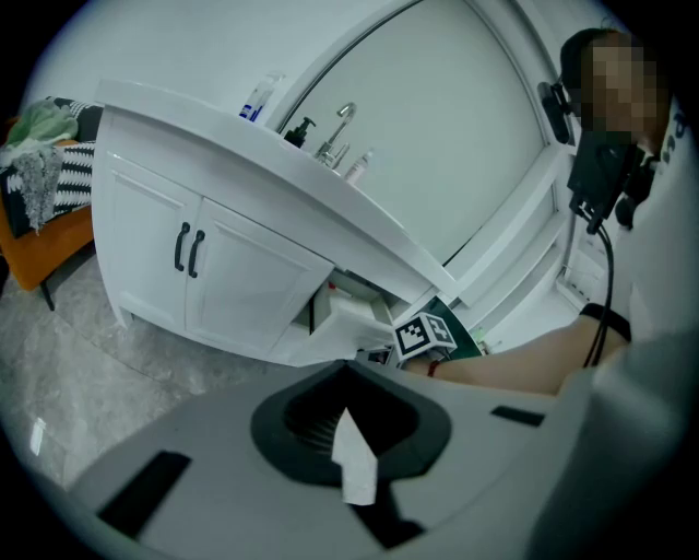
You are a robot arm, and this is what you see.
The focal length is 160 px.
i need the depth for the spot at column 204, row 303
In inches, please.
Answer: 13.8
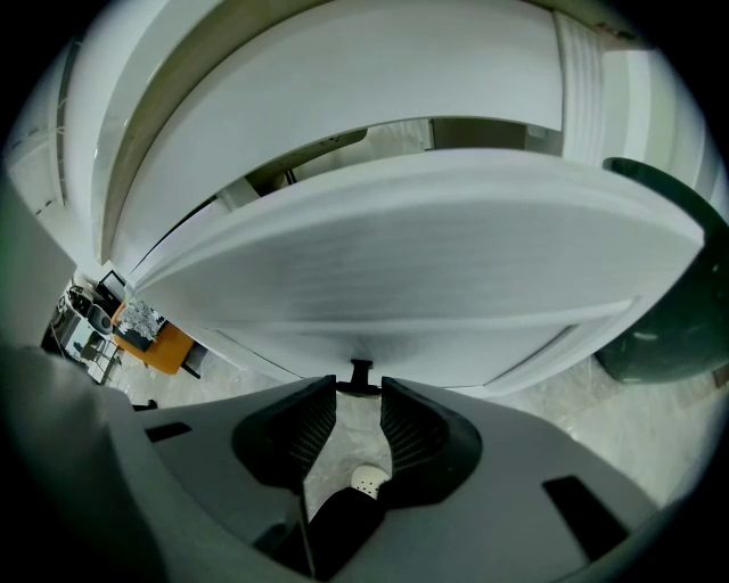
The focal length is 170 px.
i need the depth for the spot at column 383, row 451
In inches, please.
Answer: 16.6
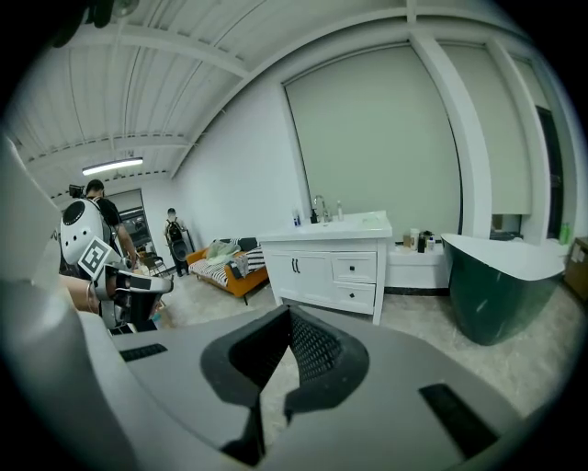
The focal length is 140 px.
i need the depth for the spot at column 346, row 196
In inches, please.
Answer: 52.6
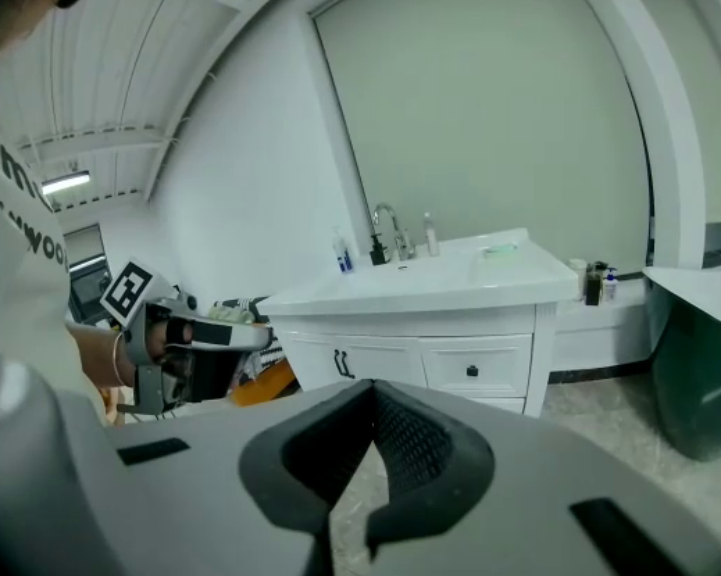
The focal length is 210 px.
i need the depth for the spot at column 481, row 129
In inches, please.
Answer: 28.6
